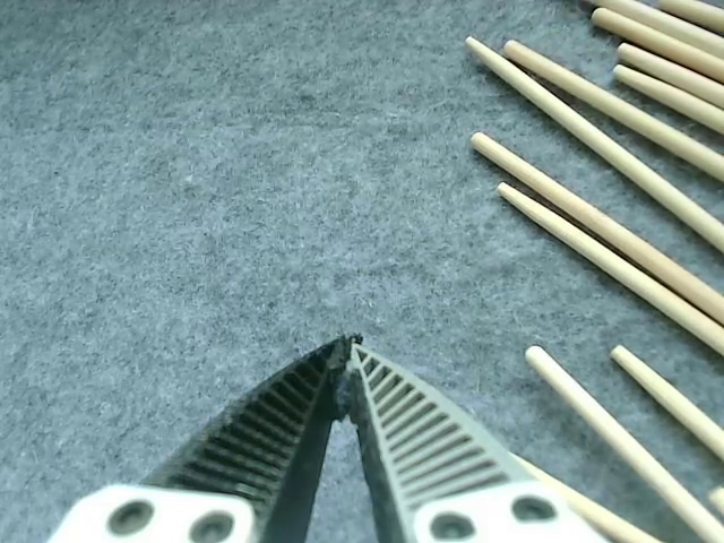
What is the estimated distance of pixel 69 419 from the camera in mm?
193

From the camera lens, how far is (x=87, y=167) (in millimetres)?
235

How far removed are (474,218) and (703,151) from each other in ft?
0.22

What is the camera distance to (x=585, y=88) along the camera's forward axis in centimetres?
16.4

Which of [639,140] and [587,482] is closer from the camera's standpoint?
[587,482]

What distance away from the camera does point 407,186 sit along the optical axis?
7.03 inches

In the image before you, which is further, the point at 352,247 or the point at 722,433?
the point at 352,247

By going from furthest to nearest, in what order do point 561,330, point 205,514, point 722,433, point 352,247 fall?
point 352,247
point 561,330
point 722,433
point 205,514

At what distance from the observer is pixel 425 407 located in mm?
102

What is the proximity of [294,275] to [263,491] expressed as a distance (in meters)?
0.11

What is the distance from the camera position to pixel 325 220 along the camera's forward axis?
0.18 metres

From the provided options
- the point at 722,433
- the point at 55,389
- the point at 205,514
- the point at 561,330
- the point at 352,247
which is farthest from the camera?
the point at 55,389

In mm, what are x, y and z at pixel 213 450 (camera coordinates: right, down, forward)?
(-26, 32, 90)

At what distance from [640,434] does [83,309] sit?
202mm

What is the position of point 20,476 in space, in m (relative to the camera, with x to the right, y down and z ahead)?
(-0.129, 0.078, 0.192)

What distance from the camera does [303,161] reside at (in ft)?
0.65

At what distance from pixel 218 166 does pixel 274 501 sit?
0.16m

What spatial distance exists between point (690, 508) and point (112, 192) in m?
0.23

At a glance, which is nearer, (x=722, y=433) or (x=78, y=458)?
(x=722, y=433)

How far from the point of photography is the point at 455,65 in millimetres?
188

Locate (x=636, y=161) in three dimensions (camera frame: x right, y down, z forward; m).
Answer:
(0.081, -0.032, 0.151)

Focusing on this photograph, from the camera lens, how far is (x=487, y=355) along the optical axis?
0.497 ft
